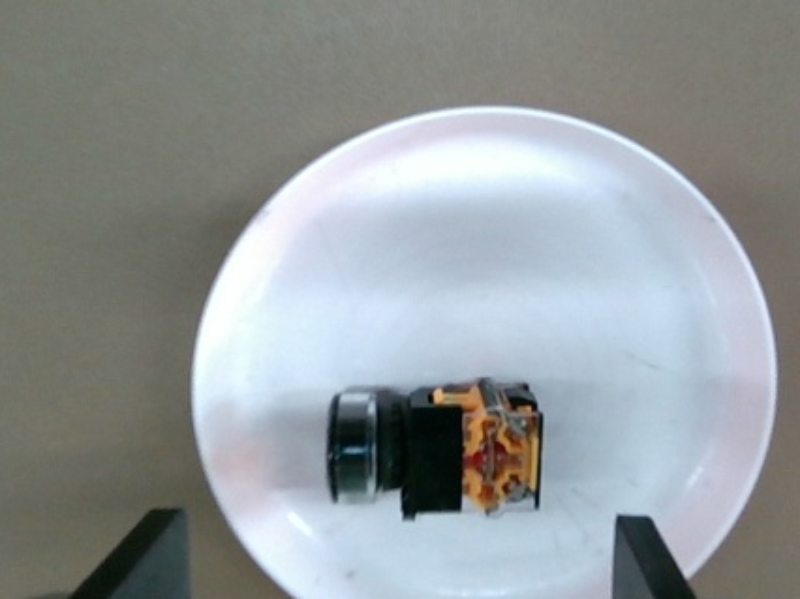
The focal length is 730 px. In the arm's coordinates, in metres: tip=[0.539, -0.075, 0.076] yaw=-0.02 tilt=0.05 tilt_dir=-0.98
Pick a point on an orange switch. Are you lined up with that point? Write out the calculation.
Orange switch: at (442, 447)
Going straight down, the gripper lands at: (412, 435)
Gap right in the image ≈ 0.009 m
Gap up in the image ≈ -0.004 m
Image right, in the arm's axes = (cos(yaw), sin(yaw)) = (cos(-0.02), sin(-0.02)) = (1.000, -0.020)
Image up, in the arm's axes = (-sin(yaw), cos(yaw)) = (0.020, 1.000)
Move = gap right * image right + gap up * image up = 0.009 * (1.000, -0.020) + (-0.004) * (0.020, 1.000) = (0.009, -0.004) m
New position = tip + move = (0.539, -0.075) + (0.009, -0.004) = (0.548, -0.079) m
Distance to move = sqrt(0.009^2 + (-0.004)^2) = 0.010 m
Lined up (within 0.02 m)? 0.010 < 0.02, so yes
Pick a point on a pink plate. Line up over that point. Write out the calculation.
Pink plate: at (489, 237)
Going straight down, the gripper lands at: (412, 435)
Gap right in the image ≈ 0.026 m
Gap up in the image ≈ 0.057 m
Image right, in the arm's axes = (cos(yaw), sin(yaw)) = (cos(-0.02), sin(-0.02)) = (1.000, -0.020)
Image up, in the arm's axes = (-sin(yaw), cos(yaw)) = (0.020, 1.000)
Move = gap right * image right + gap up * image up = 0.026 * (1.000, -0.020) + 0.057 * (0.020, 1.000) = (0.027, 0.056) m
New position = tip + move = (0.539, -0.075) + (0.027, 0.056) = (0.566, -0.019) m
Distance to move = sqrt(0.027^2 + 0.056^2) = 0.062 m
Lined up before moving (within 0.02 m)? 0.062 >= 0.02, so no
